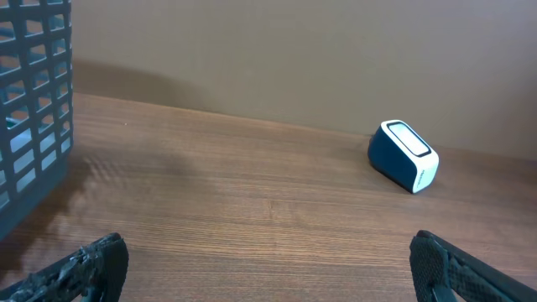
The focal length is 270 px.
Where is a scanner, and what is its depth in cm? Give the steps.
Location: (405, 157)
Endpoints: (373, 134), (434, 175)
Span in the image = √((434 − 373)² + (175 − 134)²) = 73 px
Actual span ≈ 13.0 cm
Depth = focal length × actual span ÷ span in the image = 270 × 13.0 ÷ 73 = 48.1 cm
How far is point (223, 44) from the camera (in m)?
0.54
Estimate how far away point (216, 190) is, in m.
0.39
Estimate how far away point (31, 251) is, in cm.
25.4
